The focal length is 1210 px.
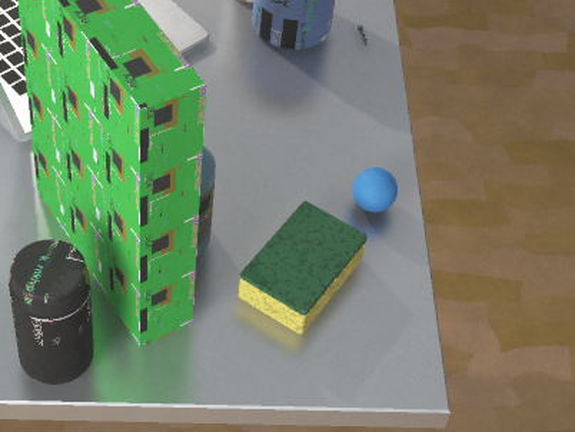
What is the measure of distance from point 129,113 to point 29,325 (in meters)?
0.212

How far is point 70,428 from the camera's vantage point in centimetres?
186.7

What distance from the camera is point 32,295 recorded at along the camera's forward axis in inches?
36.04

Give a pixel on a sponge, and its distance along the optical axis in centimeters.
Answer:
[302,266], 107.0 centimeters

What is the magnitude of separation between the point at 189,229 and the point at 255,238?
0.602ft

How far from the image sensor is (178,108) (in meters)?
0.835

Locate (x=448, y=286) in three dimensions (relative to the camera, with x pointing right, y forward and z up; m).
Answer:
(0.278, 2.106, -0.122)

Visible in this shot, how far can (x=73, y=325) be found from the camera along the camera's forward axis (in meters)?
0.951

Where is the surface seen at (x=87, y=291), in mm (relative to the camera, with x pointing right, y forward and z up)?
(-156, 945, -59)

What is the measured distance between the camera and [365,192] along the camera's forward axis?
44.66 inches

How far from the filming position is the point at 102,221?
3.256 ft

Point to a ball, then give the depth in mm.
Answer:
(375, 189), 1132 mm

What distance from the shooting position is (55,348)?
3.163 ft

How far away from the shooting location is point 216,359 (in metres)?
1.044
